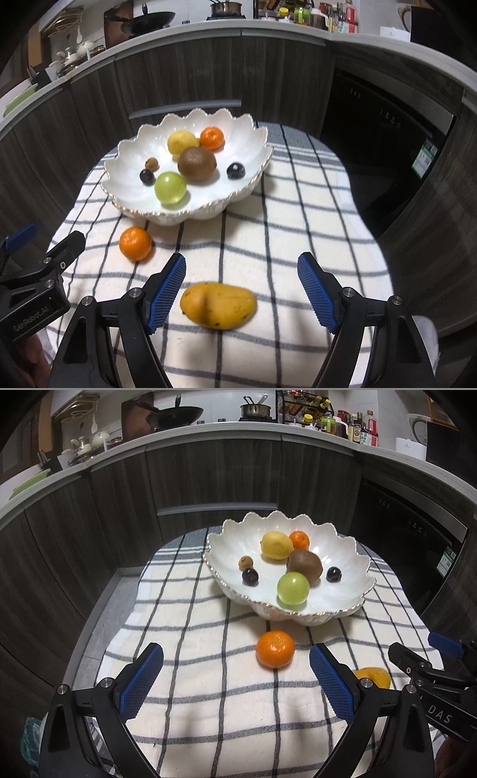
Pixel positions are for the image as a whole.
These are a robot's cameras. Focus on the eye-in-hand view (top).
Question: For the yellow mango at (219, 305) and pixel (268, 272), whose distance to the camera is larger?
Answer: Pixel (268, 272)

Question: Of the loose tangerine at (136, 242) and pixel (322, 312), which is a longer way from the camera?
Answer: The loose tangerine at (136, 242)

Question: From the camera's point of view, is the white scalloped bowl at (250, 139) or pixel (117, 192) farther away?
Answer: The white scalloped bowl at (250, 139)

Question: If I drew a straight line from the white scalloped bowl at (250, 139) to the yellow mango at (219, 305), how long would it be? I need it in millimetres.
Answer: ~274mm

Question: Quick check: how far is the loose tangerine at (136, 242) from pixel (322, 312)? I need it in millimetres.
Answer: ~212mm

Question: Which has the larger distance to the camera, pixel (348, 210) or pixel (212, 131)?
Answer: Pixel (212, 131)

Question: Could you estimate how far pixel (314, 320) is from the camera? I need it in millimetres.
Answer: ~167mm

